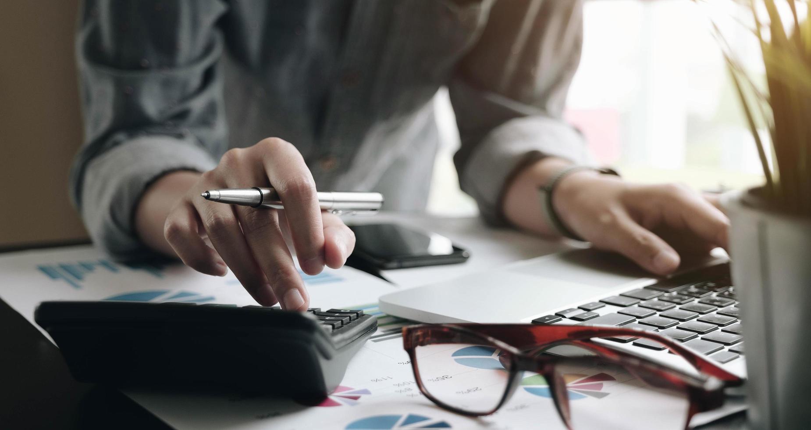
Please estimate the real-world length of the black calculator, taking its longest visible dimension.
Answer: 6.2 inches
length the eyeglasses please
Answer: 6.6 inches
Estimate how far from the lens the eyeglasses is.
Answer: 18.0 inches
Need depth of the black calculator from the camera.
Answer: 18.0 inches
